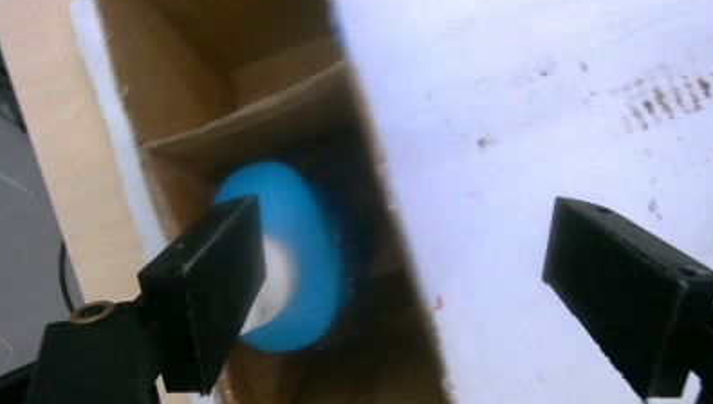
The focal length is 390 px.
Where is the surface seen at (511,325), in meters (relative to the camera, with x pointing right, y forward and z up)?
(0.125, 0.309, -0.099)

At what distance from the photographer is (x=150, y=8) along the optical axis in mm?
218

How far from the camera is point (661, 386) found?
0.07 meters

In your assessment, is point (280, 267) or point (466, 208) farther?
point (466, 208)

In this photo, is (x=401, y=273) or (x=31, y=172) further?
(x=31, y=172)

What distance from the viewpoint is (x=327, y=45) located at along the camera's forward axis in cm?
32.4

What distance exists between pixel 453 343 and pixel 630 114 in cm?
23.2

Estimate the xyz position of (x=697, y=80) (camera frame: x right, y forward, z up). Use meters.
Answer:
(0.271, 0.302, 0.097)

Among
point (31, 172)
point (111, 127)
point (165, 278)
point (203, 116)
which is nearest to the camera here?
point (165, 278)

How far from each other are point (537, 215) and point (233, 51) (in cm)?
27.2

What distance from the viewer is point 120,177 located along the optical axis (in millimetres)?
360

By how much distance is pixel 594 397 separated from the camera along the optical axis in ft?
0.99

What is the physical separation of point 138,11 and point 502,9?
266mm

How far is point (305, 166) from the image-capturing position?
325 millimetres

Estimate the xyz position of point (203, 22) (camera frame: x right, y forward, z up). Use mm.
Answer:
(-99, 255, 117)

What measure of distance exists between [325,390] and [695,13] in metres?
0.40

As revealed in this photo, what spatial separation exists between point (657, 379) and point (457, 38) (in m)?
0.30

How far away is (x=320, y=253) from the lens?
0.16 meters

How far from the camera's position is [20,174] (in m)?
1.13

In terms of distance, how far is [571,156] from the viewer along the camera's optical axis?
1.014 ft

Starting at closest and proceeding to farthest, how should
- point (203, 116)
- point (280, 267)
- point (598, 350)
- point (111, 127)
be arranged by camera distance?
point (280, 267) < point (203, 116) < point (598, 350) < point (111, 127)

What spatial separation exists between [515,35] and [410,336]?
253 mm

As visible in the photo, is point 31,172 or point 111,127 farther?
point 31,172
